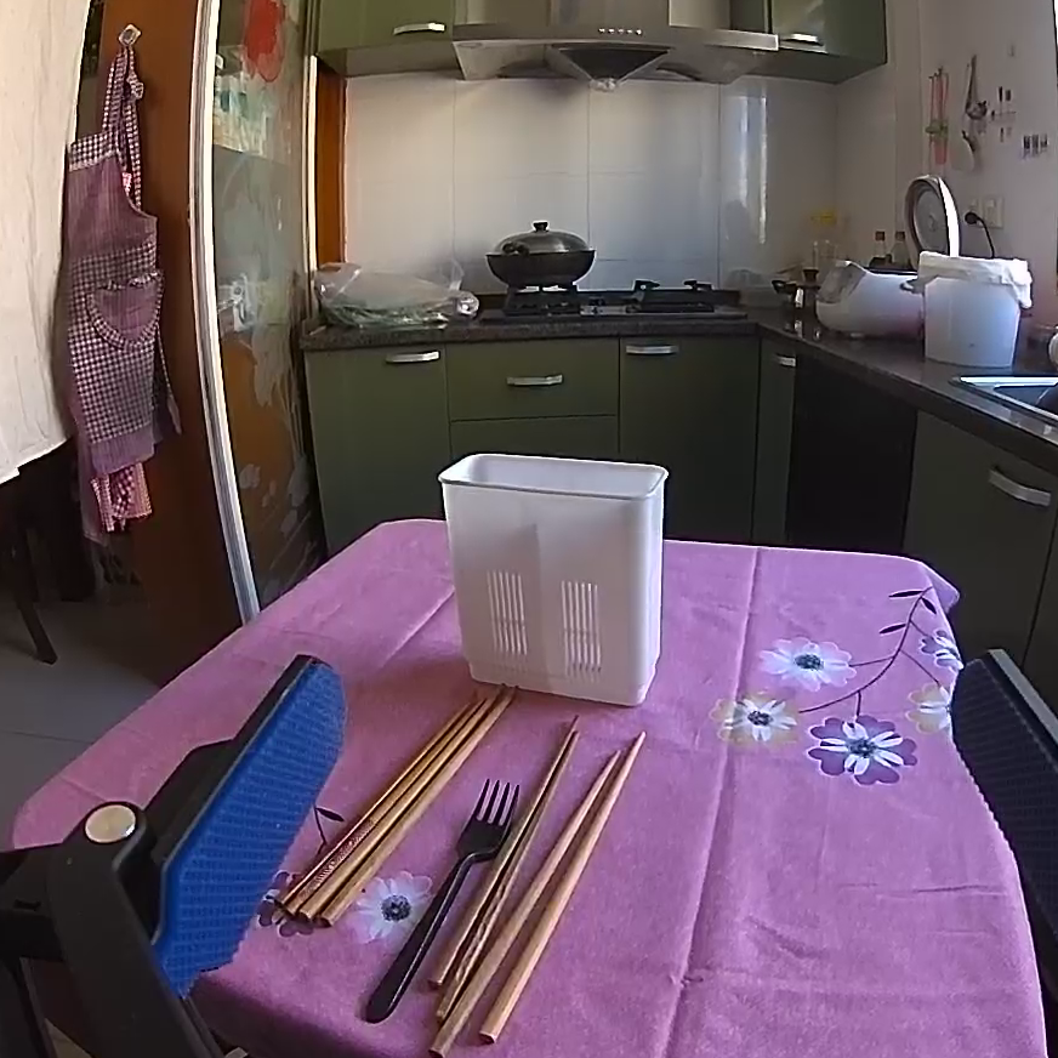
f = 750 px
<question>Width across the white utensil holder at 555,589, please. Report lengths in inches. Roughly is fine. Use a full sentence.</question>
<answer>The width across the white utensil holder at 555,589 works out to 6in.</answer>
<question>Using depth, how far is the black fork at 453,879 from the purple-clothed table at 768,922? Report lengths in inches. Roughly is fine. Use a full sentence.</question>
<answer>The actual distance between the black fork at 453,879 and the purple-clothed table at 768,922 is close to 6in.</answer>
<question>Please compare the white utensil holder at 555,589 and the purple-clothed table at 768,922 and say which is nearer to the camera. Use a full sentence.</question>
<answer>Between the white utensil holder at 555,589 and the purple-clothed table at 768,922, the one more in the foreground is the purple-clothed table.</answer>
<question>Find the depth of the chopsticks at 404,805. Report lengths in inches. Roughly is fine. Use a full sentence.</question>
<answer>From where the picture was taken, the chopsticks at 404,805 is about 15in away.</answer>
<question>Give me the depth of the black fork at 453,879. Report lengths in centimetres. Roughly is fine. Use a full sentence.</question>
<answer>The range from the camera to the black fork at 453,879 is 34cm.</answer>
